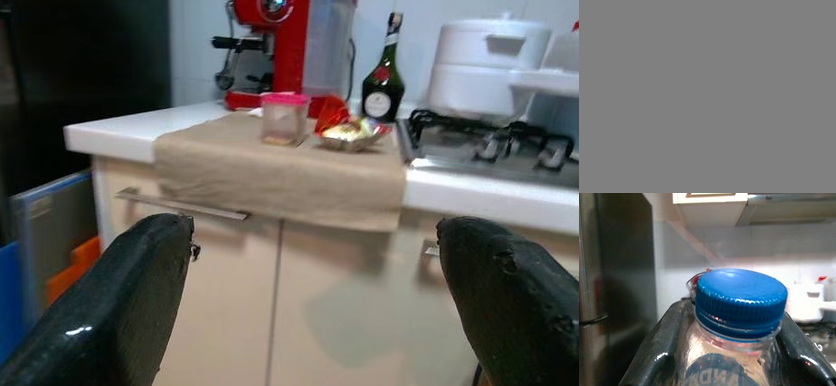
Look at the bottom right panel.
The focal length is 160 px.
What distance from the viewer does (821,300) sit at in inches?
29.55

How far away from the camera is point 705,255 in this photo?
0.973 metres

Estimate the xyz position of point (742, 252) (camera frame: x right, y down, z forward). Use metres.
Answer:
(0.205, -0.226, 0.974)

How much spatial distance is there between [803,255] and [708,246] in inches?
22.52

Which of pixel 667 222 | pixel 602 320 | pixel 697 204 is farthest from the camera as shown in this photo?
pixel 667 222

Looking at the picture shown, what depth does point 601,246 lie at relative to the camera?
0.403m

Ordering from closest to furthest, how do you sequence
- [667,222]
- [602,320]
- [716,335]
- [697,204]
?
[716,335] < [602,320] < [697,204] < [667,222]

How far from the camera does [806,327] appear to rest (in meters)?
0.764

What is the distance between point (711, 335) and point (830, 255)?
1.192m

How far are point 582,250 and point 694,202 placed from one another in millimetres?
491

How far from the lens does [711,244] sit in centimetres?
96.9

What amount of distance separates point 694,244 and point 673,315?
0.941 meters

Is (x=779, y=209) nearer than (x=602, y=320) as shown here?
No

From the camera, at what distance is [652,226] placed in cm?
81.3

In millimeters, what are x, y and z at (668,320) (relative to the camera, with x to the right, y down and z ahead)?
(-17, 13, 69)

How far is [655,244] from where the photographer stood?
37.86 inches

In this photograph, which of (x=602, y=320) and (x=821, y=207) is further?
(x=821, y=207)

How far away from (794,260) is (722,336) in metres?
1.066

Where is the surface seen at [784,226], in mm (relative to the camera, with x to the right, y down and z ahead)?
(454, -381, 965)

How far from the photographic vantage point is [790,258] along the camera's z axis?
974 mm

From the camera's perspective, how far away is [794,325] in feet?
0.226

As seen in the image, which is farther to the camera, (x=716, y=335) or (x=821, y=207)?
(x=821, y=207)

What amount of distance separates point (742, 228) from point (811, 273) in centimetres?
49.9
